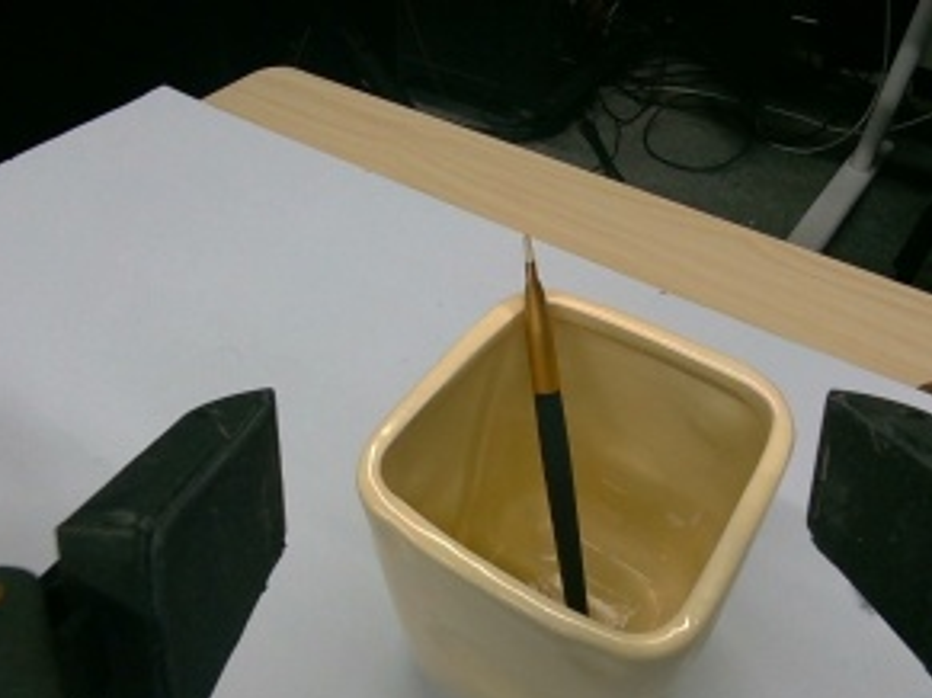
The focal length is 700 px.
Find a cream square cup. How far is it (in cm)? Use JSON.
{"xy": [677, 417], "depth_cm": 19.2}
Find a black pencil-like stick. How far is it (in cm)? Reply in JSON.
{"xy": [555, 449], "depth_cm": 18.9}
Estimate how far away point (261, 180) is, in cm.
42.7
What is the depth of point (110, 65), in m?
1.06
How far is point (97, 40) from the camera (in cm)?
102.7
